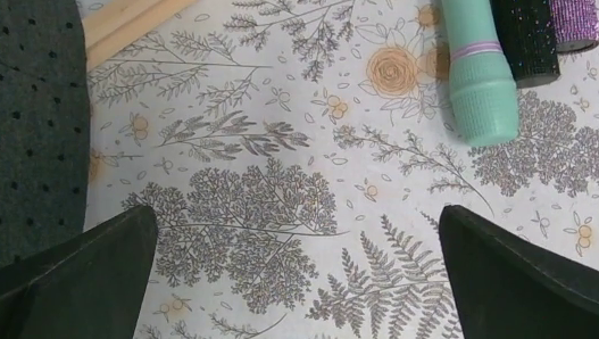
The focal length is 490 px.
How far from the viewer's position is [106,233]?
116 millimetres

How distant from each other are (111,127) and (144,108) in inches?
1.07

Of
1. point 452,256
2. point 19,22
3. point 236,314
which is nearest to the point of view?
point 452,256

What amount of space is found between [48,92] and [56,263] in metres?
0.227

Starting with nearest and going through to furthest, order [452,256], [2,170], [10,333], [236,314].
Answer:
[10,333] → [452,256] → [2,170] → [236,314]

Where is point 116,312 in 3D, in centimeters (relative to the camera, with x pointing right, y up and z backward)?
(-4.4, -3.4, -11.9)

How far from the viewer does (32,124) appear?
27.4 centimetres

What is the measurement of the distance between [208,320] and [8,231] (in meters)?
0.145

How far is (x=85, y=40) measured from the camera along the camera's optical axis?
32.1cm

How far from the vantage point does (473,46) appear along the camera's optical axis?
13.25 inches

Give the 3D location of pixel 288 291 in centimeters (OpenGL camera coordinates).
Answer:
(-0.8, -8.5, -34.5)

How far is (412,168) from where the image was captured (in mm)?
361

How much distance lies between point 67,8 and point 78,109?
2.69 inches

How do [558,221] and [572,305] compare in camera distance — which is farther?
[558,221]

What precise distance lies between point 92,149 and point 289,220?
0.492 ft

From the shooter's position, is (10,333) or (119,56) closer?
(10,333)

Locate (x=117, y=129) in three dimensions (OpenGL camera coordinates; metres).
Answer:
(-0.132, 0.029, -0.354)

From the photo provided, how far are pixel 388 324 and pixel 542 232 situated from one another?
134mm

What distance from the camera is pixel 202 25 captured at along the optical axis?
1.206 feet

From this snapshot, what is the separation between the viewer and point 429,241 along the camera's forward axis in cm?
35.4

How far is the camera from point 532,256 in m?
0.099

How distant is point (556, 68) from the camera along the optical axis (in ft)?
1.132

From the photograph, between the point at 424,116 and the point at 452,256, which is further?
the point at 424,116
